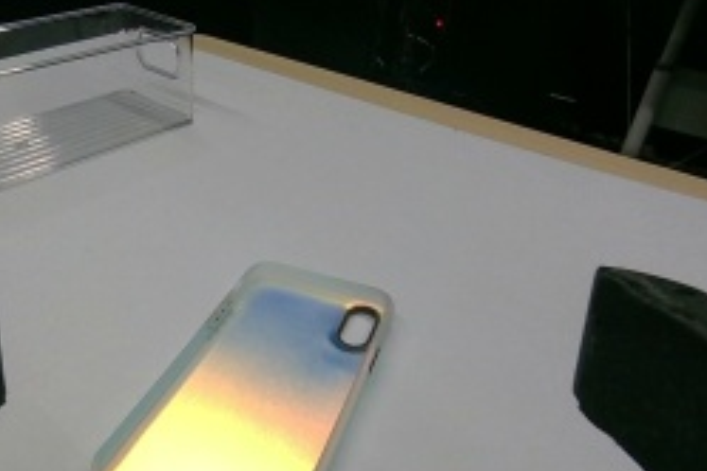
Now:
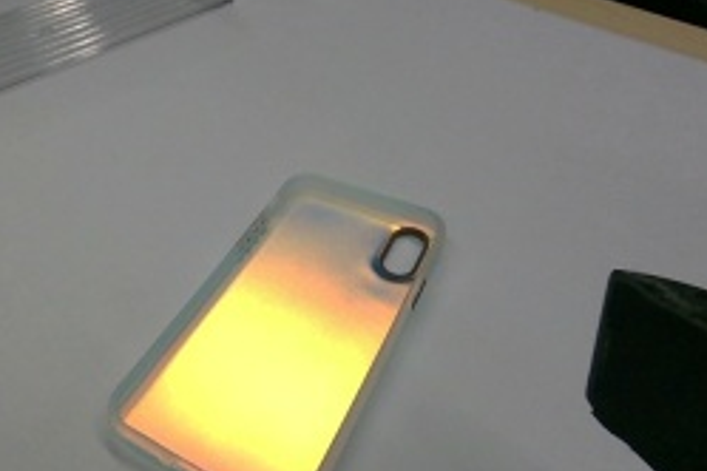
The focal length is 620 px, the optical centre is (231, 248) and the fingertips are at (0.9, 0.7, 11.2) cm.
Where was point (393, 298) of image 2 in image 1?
[351, 365]
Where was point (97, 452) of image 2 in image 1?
out of view
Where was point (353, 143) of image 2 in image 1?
[306, 236]
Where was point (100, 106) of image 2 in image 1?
[73, 208]
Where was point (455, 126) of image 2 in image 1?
[396, 222]
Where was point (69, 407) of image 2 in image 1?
out of view
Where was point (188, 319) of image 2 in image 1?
[163, 389]
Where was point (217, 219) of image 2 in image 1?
[186, 303]
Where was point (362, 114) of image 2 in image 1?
[312, 213]
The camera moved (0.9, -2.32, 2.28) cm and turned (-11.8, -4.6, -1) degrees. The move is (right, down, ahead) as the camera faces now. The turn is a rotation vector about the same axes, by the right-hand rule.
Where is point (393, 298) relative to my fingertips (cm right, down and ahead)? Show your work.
In image 1: (351, 365)
Lens distortion: small
Corrected for the turn = (351, 365) rotated by (11.8, 4.6, 1) degrees = (400, 239)
Shift in y = 239 - 298 = -59 px
Pixels from centre = 239 - 248 = -9 px
Depth = (focal length · move down - pixels from centre · move ahead) / shift = (620 · (-2.32) - (-9) · 2.28) / (-59) = (-1438.4 - (-20.52)) / (-59) = -1417.88 / (-59) = 24.0 cm
Right of the camera = (x - centre x) · depth / focal length = (393 - 231) · 24.0 / 620 = 6.3 cm
Down from the camera = (y - centre y) · depth / focal length = (298 - 248) · 24.0 / 620 = 1.9 cm
Offset = (right, down, depth) - fingertips = (6.3, 1.9, 24.0) - (0.9, 0.7, 11.2) = (5.4, 1.2, 12.8) cm
Would the fingertips close on that exact spot? no
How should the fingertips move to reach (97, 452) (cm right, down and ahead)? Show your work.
In image 1: out of view, so can't triangulate
Depth ≈ 20.2 cm
Right of the camera = (x - centre x) · depth / focal length = (97 - 231) · 20.2 / 620 = -4.4 cm
Down from the camera = (y - centre y) · depth / focal length = (452 - 248) · 20.2 / 620 = 6.6 cm
Offset = (right, down, depth) - fingertips = (-4.4, 6.6, 20.2) - (0.9, 0.7, 11.2) = (-5.3, 5.9, 9.0) cm
Would the fingertips close on that exact spot? no
